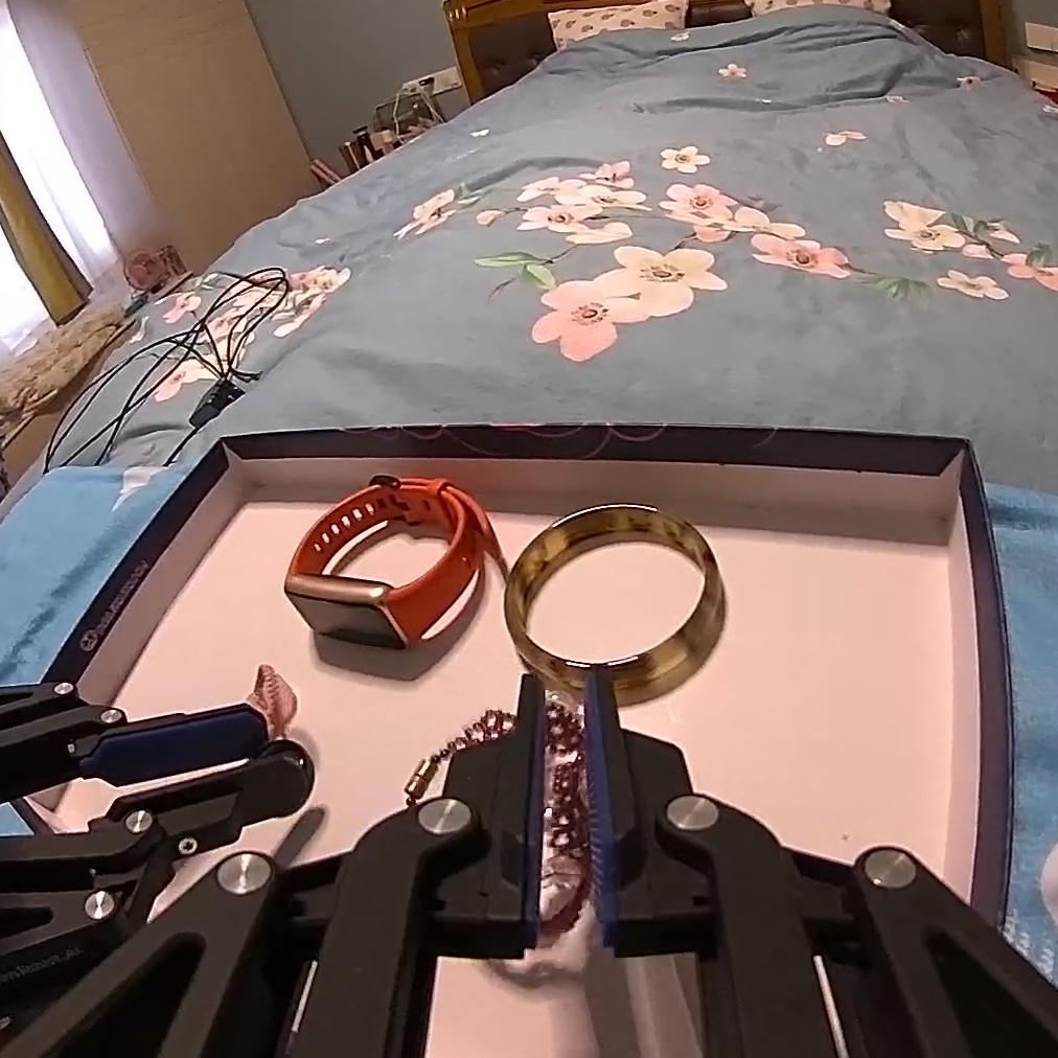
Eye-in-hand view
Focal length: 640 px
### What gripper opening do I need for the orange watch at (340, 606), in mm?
67 millimeters

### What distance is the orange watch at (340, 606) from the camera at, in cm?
18.5 centimeters

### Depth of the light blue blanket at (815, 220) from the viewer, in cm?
55.1 centimeters

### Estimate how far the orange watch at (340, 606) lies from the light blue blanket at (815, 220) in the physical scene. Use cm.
59.5 centimeters

